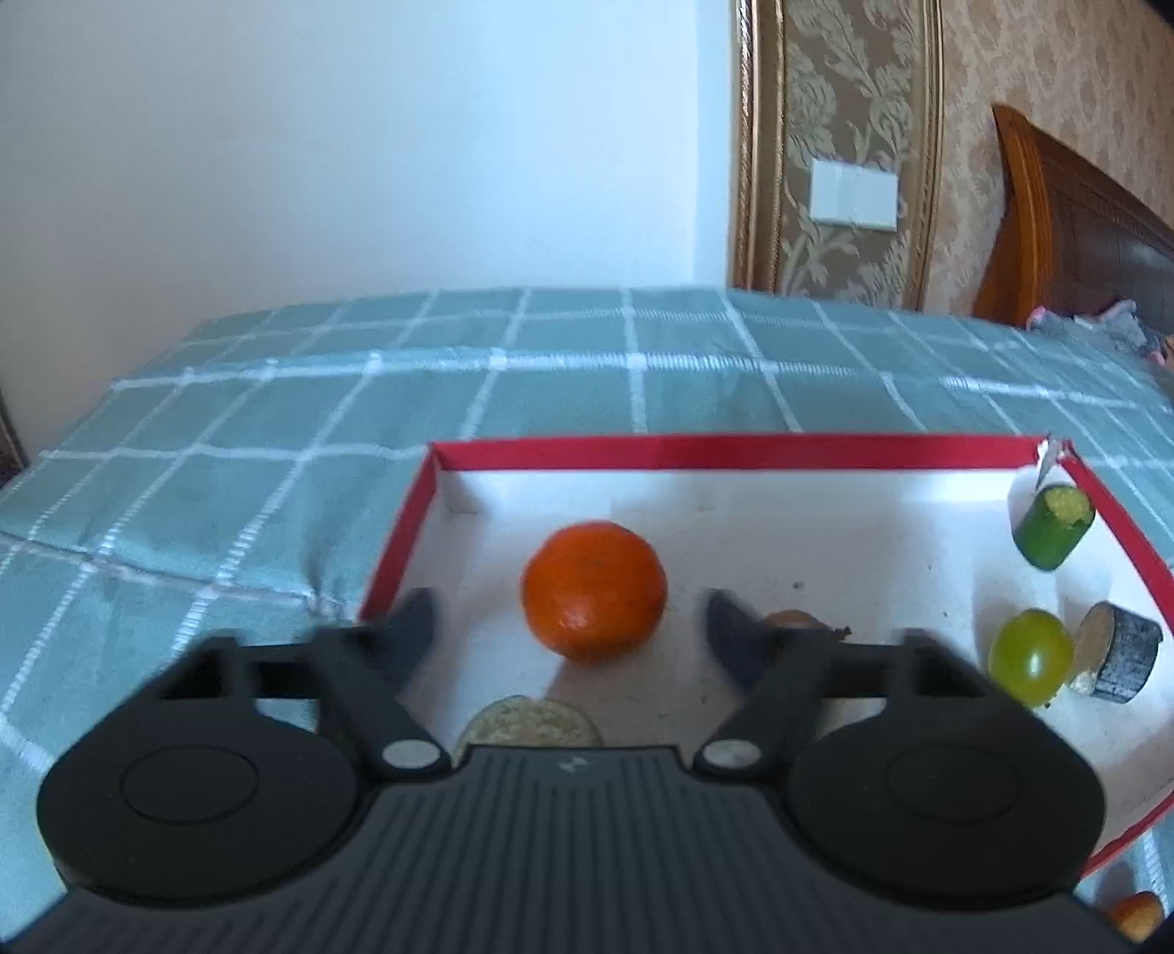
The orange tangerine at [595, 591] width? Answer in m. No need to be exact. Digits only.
0.04
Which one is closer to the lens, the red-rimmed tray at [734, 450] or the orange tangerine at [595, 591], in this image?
orange tangerine
